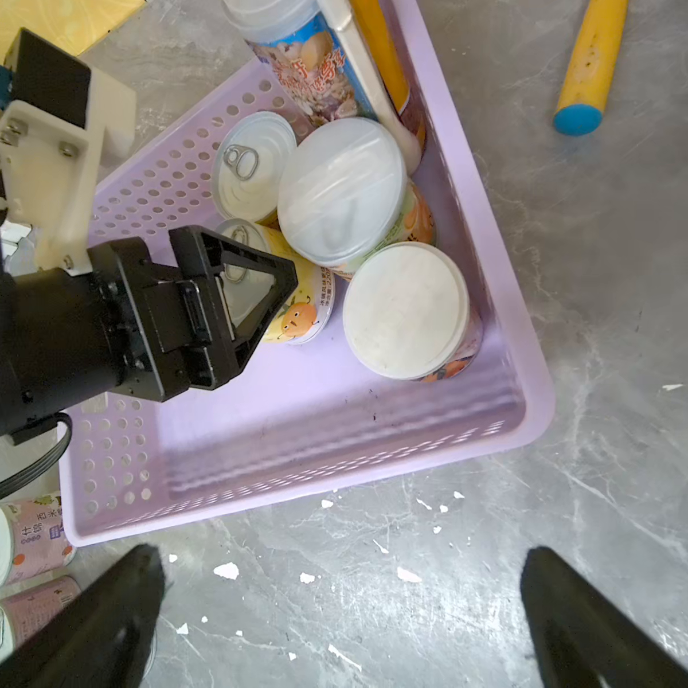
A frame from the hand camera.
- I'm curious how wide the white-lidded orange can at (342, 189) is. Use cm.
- The white-lidded orange can at (342, 189): about 7.7 cm.
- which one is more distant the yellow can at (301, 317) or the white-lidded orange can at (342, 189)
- The farther one is the yellow can.
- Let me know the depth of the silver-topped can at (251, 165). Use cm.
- Roughly 27.7 cm from the viewpoint.
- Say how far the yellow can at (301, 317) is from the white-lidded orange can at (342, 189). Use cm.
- Roughly 8.7 cm.
